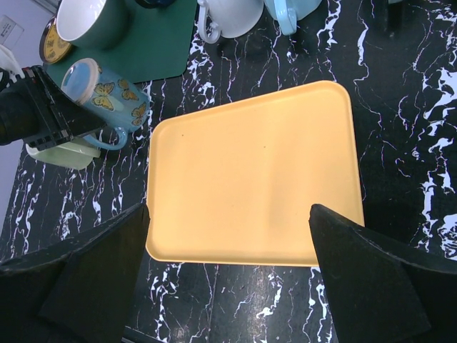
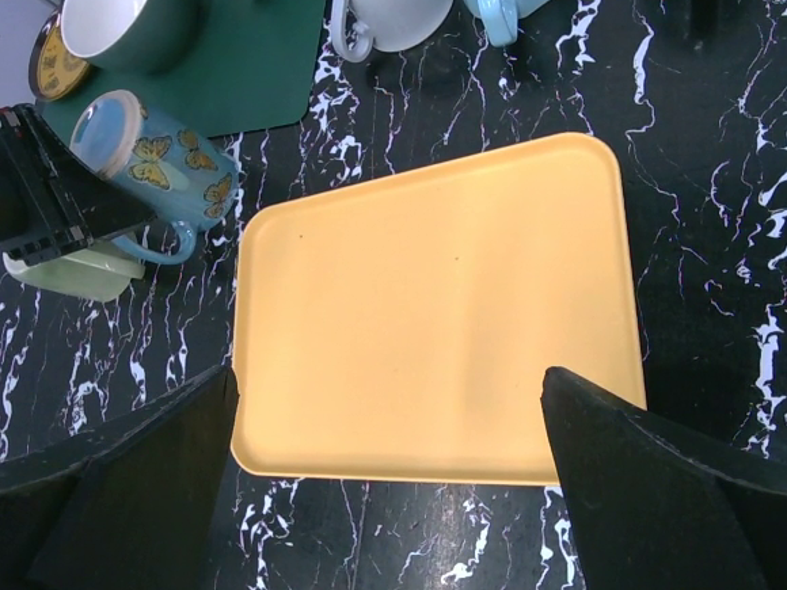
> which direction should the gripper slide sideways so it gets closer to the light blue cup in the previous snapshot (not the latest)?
left
